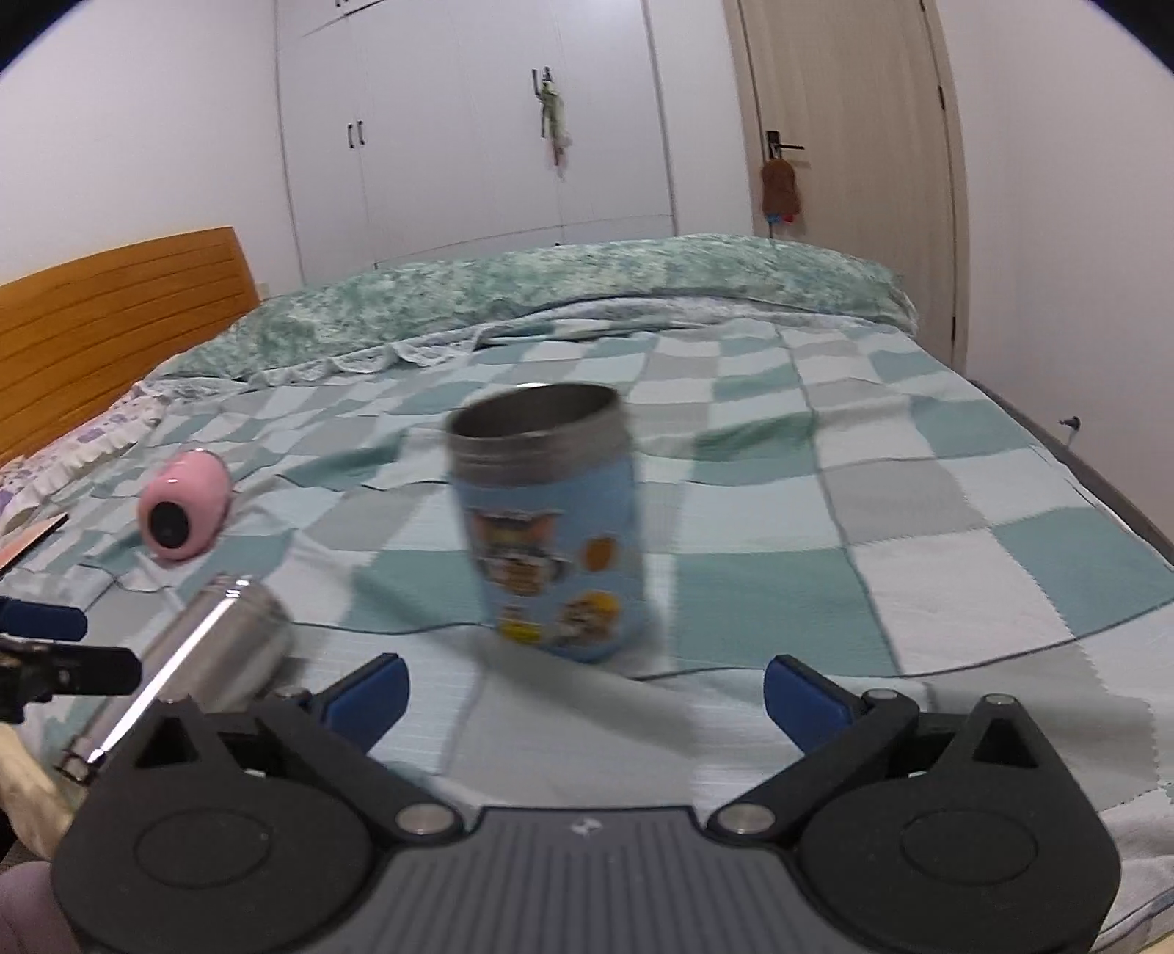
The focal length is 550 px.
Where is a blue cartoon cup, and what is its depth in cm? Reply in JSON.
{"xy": [555, 529], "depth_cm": 20.6}
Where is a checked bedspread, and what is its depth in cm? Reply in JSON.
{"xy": [918, 514], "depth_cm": 29.9}
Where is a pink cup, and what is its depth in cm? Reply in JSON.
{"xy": [184, 514], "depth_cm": 38.0}
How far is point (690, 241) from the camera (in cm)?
95.1
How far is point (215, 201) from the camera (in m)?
1.518
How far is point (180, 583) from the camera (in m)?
0.351
